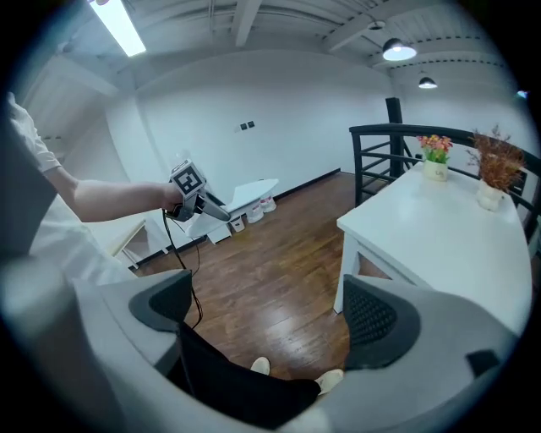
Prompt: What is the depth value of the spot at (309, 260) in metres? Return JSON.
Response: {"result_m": 1.16}

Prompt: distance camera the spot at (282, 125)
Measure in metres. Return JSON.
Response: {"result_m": 1.99}

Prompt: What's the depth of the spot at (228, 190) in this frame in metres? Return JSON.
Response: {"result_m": 2.11}

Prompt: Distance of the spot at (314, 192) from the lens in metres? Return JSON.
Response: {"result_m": 2.32}

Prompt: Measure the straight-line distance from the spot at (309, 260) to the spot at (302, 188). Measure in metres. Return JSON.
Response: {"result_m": 1.75}

